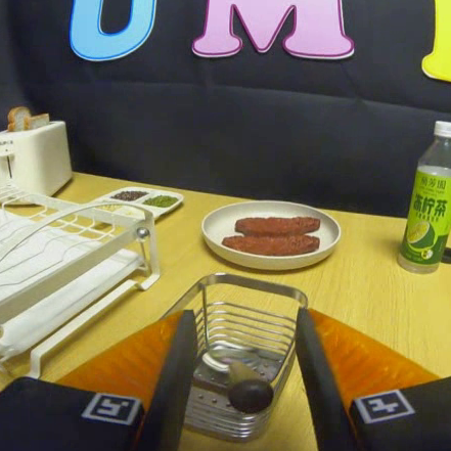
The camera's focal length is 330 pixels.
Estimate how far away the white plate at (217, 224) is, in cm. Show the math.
Real span: about 18.8 cm
Edge pixels: (204, 235), (340, 235)
Span in pixels = 340 - 204 = 136 px
Distance from the camera = focal length * real span / span in pixels = 330 * 18.8 / 136 = 45.6 cm
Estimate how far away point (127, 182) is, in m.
0.717
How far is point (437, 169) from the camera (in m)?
0.339
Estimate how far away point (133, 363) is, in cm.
9.2
